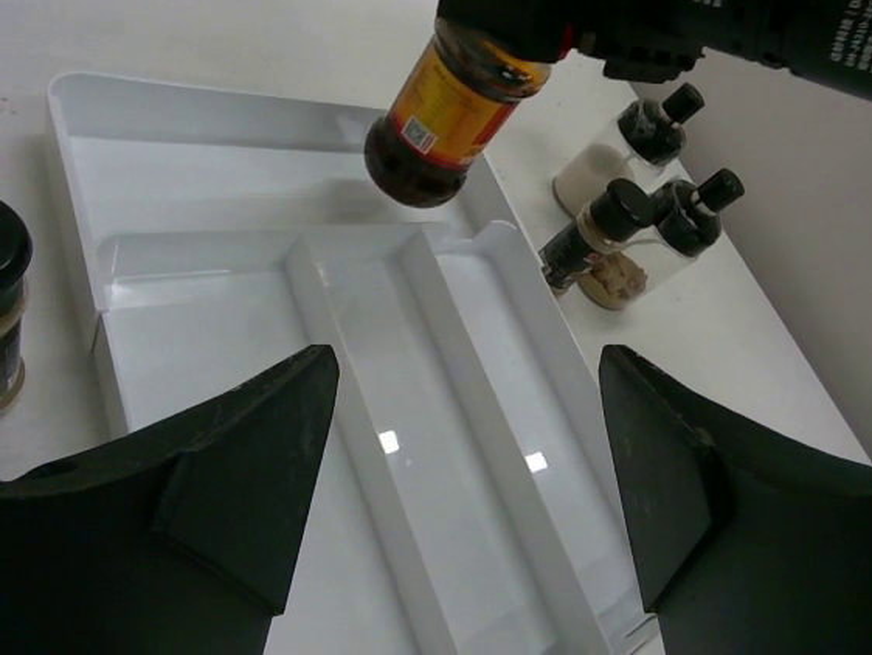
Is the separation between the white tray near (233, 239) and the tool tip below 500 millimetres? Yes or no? Yes
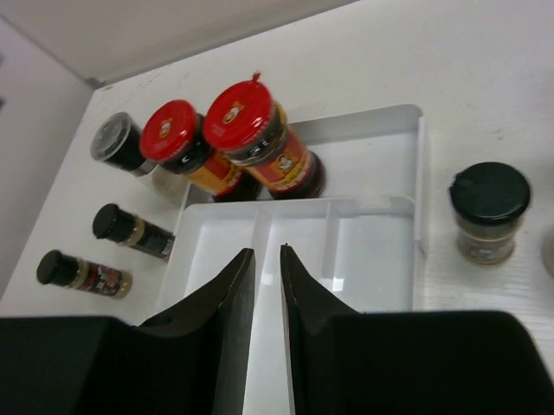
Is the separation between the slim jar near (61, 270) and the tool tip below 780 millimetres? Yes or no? Yes
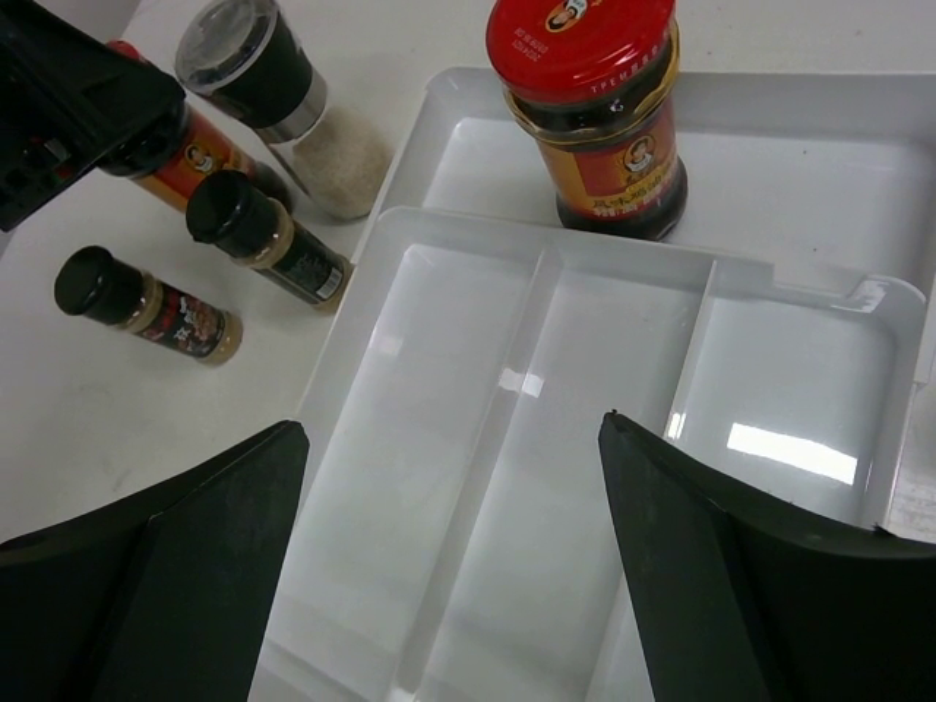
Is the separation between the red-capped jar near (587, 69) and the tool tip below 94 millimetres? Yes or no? No
